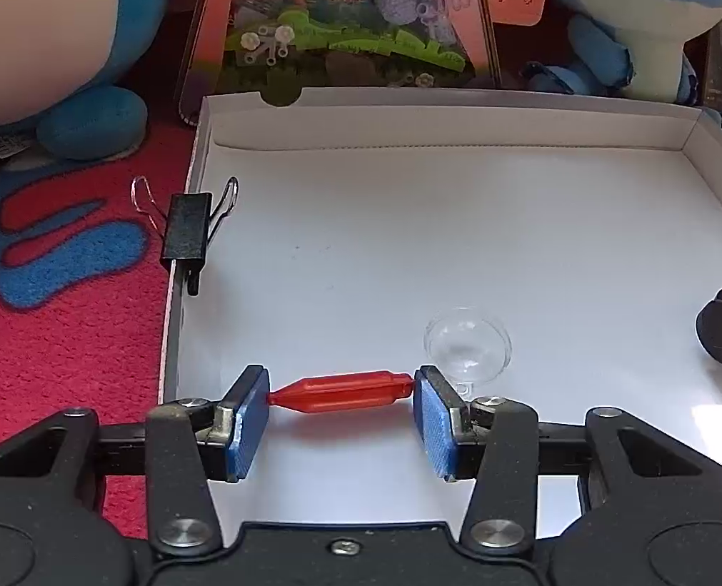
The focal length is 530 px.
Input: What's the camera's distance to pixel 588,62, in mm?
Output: Approximately 272 millimetres.
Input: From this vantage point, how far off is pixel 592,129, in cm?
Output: Around 27.5 centimetres.
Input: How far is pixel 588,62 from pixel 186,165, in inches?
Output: I get 9.2 inches.
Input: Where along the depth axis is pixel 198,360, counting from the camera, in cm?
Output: Around 17.2 centimetres.
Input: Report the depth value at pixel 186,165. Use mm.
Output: Close to 251 millimetres.
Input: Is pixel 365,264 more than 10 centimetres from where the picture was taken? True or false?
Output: True.
